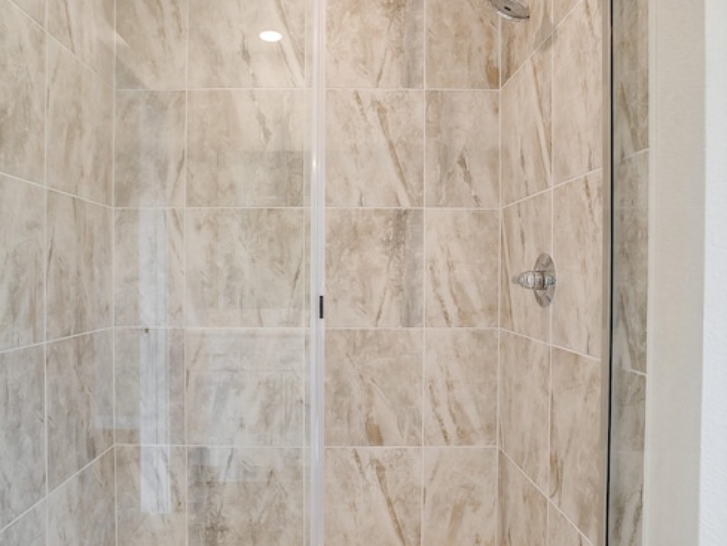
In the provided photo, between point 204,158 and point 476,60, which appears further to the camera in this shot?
point 476,60

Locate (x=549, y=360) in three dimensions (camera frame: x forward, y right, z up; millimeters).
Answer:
(1273, 437, -206)

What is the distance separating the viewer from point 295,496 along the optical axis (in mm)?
993

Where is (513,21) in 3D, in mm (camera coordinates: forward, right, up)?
(1549, 428, 716)

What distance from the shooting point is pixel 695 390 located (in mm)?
554

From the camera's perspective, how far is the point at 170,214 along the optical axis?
3.07 feet

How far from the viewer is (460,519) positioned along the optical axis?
1.67 m

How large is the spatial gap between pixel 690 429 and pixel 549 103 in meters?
0.92

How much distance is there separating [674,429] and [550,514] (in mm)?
800

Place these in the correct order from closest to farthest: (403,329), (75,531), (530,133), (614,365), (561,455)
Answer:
(614,365) < (75,531) < (561,455) < (530,133) < (403,329)

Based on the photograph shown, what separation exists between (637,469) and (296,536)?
0.64 meters

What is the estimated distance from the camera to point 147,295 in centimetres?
94

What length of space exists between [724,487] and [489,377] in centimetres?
114

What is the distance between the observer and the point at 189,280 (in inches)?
37.3

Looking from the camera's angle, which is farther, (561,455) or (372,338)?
(372,338)

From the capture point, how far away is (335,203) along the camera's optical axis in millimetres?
1657

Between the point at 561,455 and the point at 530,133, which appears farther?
the point at 530,133

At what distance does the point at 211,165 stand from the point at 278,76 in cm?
20

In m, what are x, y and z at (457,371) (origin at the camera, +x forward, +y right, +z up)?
(1.67, 0.29, -0.30)

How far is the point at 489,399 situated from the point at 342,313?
527mm

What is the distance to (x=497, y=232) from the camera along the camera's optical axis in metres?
1.68

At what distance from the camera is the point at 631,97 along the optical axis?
23.6 inches

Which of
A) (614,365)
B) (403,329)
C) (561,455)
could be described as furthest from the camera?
(403,329)
